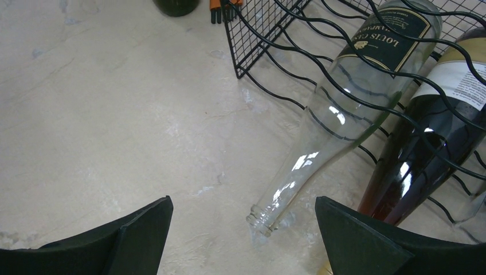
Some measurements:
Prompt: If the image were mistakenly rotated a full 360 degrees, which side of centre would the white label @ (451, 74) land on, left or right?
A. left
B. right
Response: B.

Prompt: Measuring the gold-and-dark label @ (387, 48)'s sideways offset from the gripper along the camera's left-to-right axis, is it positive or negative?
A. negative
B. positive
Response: B.

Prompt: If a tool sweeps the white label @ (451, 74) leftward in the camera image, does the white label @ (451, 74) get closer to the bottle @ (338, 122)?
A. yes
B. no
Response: A.

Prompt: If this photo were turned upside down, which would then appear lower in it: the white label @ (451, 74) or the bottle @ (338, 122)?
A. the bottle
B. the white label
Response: B.

